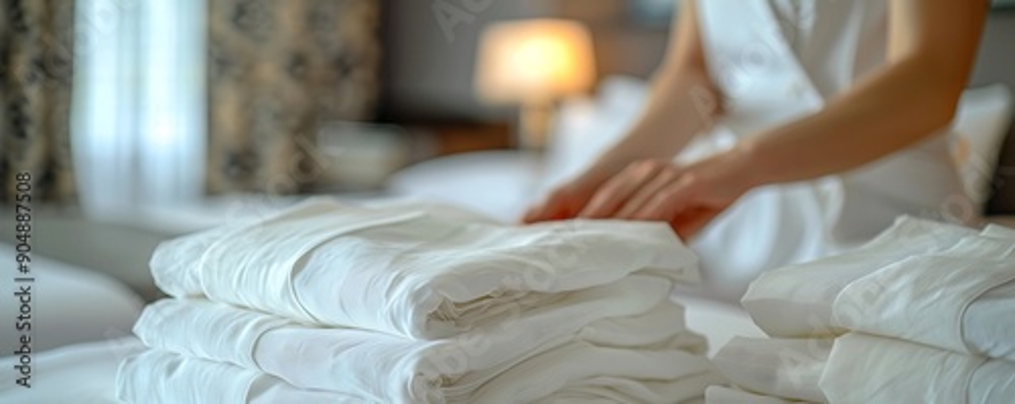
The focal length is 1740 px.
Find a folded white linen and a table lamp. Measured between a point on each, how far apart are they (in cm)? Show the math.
Folded white linen: at (411, 264), depth ~ 134.7 cm
Table lamp: at (534, 70), depth ~ 474.7 cm
Gap in the image plane ~ 43.5 cm
Depth gap = 474.7 - 134.7 = 340.0 cm
Total distance = sqrt(gap in the image plane**2 + depth gap**2) = sqrt(43.5**2 + 340.0**2) = 342.8 cm
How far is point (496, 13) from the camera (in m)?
5.001
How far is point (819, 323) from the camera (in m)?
1.320
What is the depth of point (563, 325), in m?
1.395
